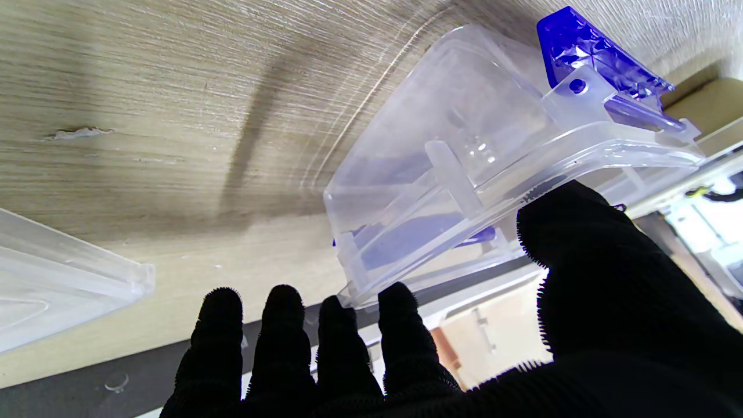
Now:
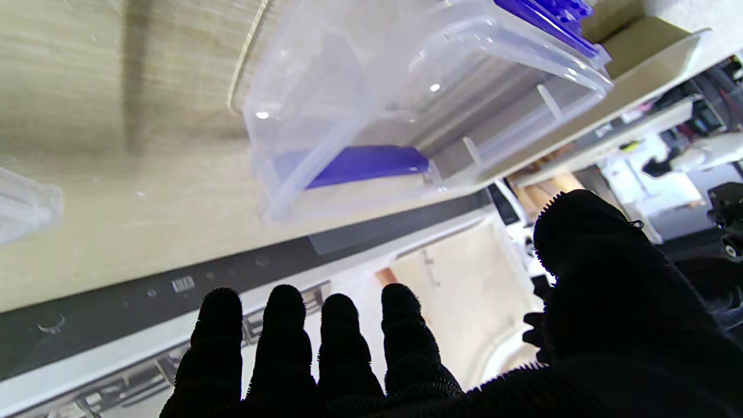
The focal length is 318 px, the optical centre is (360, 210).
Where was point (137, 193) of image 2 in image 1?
[216, 265]
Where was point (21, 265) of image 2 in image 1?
[103, 329]
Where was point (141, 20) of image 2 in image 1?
[255, 131]
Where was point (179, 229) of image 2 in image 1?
[243, 293]
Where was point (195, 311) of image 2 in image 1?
[247, 372]
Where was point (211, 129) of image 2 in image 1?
[291, 209]
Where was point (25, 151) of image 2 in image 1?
[135, 238]
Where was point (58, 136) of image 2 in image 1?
[165, 225]
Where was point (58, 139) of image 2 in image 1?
[164, 227]
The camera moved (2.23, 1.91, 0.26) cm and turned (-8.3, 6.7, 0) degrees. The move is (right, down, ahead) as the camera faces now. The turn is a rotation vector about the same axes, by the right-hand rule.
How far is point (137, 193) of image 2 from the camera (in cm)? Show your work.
Same point in image 1: (216, 265)
Lens distortion: small
Without the rotation = (216, 265) rotated by (8.3, -6.7, 0) degrees = (171, 220)
Parallax in x = 171 - 137 = 34 px
Pixels from centre = 171 - 360 = -189 px
Depth = (focal length · move right - pixels from centre · move ahead) / parallax = (318 · 2.23 - (-189) · 0.26) / 34 = (709.14 - (-49.14)) / 34 = 758.28 / 34 = 22.3 cm
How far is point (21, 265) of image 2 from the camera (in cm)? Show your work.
Same point in image 1: (103, 329)
Lens distortion: too large to triangulate
Depth ≈ 24.3 cm
